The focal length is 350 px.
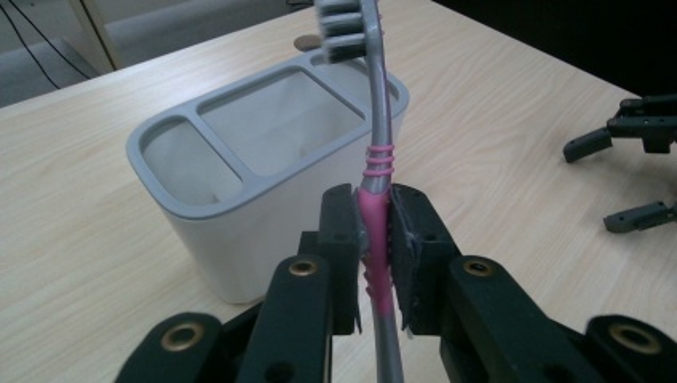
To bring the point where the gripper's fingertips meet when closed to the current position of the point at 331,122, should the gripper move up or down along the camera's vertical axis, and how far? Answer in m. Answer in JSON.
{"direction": "up", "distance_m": 0.056}

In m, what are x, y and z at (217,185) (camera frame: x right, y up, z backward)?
(-0.081, 0.004, -0.233)

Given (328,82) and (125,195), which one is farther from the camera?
(125,195)

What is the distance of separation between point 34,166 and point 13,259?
92mm

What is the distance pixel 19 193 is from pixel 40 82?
1.337m

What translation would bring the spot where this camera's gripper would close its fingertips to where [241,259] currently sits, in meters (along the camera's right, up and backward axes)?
(-0.062, -0.029, -0.073)

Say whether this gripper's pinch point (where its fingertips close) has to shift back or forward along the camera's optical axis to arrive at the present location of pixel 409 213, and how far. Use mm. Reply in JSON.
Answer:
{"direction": "back", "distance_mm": 25}

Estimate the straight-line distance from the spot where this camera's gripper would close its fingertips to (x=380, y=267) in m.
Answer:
0.020

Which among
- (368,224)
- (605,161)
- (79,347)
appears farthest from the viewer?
(605,161)

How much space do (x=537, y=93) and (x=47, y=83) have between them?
158.5 cm

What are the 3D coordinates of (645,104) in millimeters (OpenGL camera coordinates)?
(276, 78, -309)

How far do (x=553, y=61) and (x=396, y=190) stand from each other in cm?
49.6

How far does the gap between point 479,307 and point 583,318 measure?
0.248 meters

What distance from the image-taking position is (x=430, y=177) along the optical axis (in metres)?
0.320

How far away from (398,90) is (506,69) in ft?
1.047

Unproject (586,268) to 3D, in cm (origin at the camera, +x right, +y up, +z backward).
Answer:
(19.5, -6.1, -27.1)

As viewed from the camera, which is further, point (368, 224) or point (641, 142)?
point (641, 142)

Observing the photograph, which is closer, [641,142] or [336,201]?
[336,201]

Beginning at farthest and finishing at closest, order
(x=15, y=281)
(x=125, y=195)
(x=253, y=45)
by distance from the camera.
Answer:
1. (x=253, y=45)
2. (x=125, y=195)
3. (x=15, y=281)

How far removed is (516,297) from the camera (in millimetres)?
63

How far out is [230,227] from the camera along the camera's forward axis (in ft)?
0.513

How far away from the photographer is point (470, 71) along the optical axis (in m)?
0.439

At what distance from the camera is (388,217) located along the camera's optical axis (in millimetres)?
101

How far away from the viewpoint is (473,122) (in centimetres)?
37.5

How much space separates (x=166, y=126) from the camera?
0.181 metres

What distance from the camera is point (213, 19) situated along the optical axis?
171.5cm

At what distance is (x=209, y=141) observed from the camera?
17.2 centimetres
